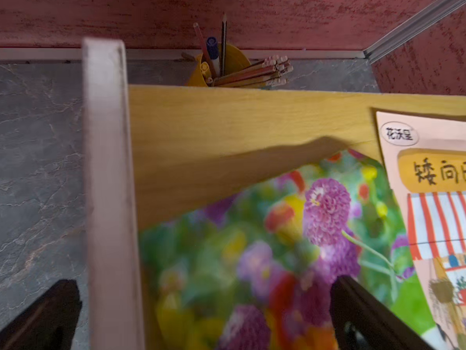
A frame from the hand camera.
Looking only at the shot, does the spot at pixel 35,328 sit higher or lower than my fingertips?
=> lower
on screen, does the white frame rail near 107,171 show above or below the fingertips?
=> above
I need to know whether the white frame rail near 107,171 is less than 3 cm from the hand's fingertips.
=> no
